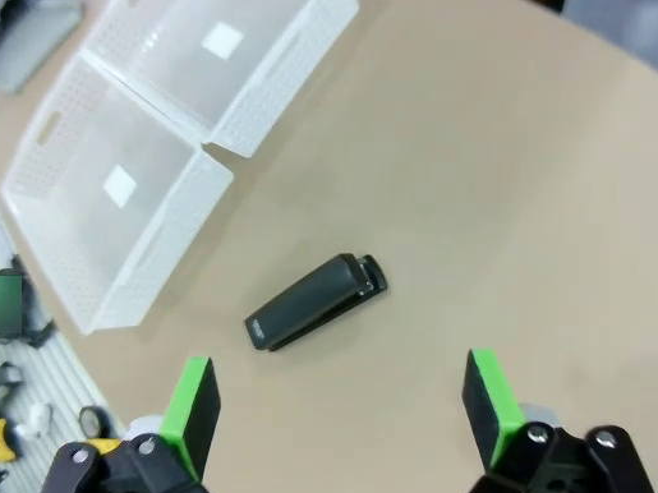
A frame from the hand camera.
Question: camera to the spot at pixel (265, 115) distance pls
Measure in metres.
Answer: 0.418 metres

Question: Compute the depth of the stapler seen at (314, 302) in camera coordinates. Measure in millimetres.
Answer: 353 millimetres

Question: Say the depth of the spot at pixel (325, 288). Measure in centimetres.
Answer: 34.9 centimetres

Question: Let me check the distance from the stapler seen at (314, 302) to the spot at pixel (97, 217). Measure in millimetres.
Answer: 328 millimetres

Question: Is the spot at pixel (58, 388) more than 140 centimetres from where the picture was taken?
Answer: no

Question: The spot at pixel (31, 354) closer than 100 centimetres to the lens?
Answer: yes

